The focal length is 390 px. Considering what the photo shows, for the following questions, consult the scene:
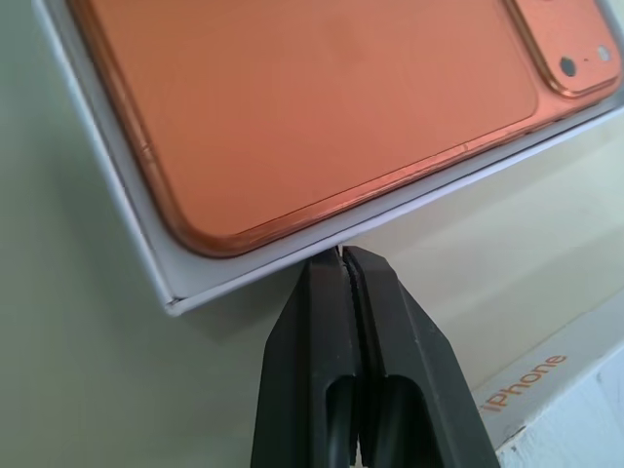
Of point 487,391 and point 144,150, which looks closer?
point 144,150

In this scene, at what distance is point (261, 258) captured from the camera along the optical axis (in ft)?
0.277

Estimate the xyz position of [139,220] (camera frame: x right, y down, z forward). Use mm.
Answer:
(-34, -3, 78)

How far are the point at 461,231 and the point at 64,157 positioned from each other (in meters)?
0.116

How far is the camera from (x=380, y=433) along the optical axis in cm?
6.0

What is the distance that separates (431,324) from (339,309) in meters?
0.017

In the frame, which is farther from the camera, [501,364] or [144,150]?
[501,364]

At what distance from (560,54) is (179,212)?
12.2cm

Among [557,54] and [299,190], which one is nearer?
[299,190]

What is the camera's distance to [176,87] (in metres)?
0.082

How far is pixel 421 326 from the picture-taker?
0.067 meters

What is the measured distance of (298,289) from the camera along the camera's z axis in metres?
0.077

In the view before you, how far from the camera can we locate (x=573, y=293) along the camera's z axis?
135 mm

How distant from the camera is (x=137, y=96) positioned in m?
0.078

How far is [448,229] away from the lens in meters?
0.123

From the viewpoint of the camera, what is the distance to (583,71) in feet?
0.390

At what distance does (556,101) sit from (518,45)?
0.068ft

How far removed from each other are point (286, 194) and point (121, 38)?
0.157 feet

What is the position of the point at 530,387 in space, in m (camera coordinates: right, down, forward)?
(0.060, 0.041, 0.102)

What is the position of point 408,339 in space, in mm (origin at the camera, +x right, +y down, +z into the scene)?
(16, 17, 63)

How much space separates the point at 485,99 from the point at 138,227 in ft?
0.312
